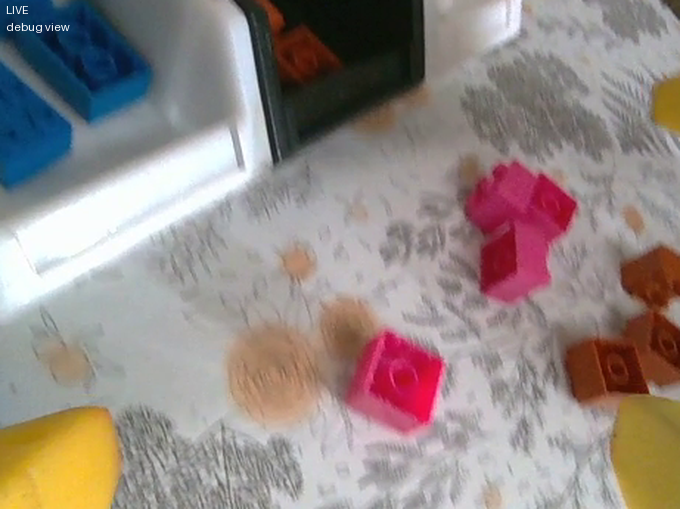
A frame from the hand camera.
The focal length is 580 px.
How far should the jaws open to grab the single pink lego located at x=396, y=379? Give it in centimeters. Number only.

3.6

